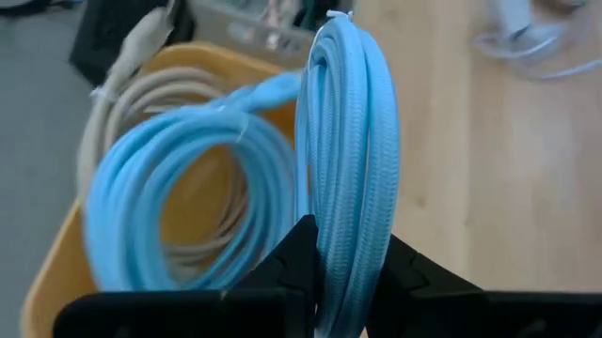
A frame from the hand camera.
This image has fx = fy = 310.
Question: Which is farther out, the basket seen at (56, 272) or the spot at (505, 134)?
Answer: the spot at (505, 134)

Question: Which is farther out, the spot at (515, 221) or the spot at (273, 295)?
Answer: the spot at (515, 221)

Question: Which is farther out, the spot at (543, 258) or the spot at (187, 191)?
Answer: the spot at (543, 258)

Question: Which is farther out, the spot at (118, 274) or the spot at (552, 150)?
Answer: the spot at (552, 150)

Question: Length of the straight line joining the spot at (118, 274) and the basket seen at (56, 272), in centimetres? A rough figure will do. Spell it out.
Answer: seven centimetres

